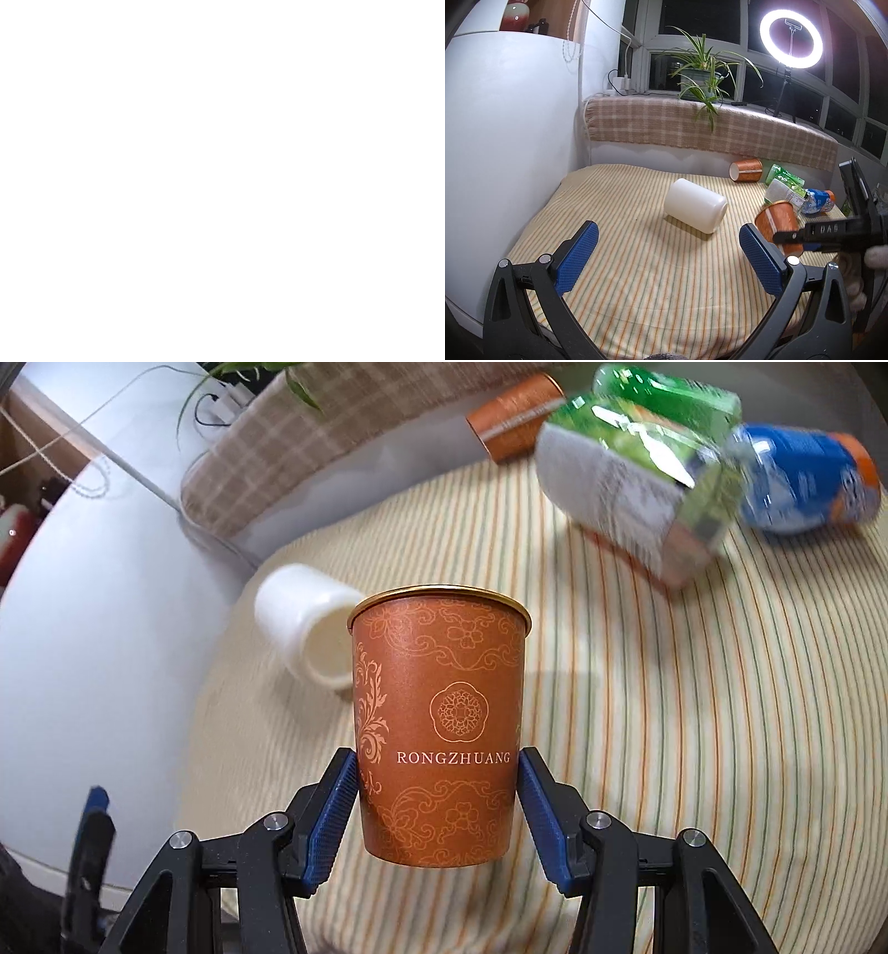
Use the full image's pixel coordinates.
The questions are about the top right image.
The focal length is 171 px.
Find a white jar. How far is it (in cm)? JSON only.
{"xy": [694, 209], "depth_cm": 27.0}
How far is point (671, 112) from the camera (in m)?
0.453
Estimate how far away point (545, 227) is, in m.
0.249
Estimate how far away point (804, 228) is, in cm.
13.3
